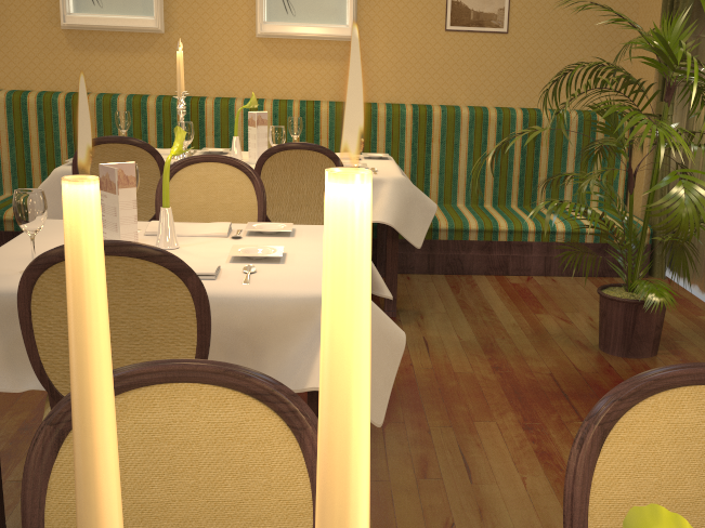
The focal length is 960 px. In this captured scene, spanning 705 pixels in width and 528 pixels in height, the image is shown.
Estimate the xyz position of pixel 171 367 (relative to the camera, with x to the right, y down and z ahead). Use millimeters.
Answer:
(-254, 146, 1370)

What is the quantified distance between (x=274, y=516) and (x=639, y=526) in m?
0.85

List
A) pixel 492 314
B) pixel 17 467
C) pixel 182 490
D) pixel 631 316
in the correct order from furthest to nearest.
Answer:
pixel 492 314 > pixel 631 316 > pixel 17 467 > pixel 182 490

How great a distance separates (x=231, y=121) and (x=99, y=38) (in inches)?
40.2

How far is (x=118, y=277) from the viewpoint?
88.5 inches

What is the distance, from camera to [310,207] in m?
4.69

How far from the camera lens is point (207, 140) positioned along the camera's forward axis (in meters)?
6.58

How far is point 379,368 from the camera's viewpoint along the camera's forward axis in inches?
104

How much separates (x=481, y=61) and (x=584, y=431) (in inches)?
220

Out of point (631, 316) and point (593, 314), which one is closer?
point (631, 316)

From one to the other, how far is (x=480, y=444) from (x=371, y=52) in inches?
150

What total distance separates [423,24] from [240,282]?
437cm

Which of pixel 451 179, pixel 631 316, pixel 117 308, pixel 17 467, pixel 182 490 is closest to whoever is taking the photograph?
pixel 182 490

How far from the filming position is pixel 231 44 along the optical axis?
663cm

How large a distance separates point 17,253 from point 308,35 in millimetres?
3957

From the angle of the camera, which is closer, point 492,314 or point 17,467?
point 17,467

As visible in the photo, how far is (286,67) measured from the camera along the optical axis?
6670mm

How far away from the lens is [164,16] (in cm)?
658

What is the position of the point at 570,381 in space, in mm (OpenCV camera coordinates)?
(964, 520, 4179)

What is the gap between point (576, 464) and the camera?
1.37m

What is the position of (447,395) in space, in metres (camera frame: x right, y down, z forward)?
(0.40, 0.55, 3.98)

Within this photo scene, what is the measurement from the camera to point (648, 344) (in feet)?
14.8

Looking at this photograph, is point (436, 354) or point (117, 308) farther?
point (436, 354)
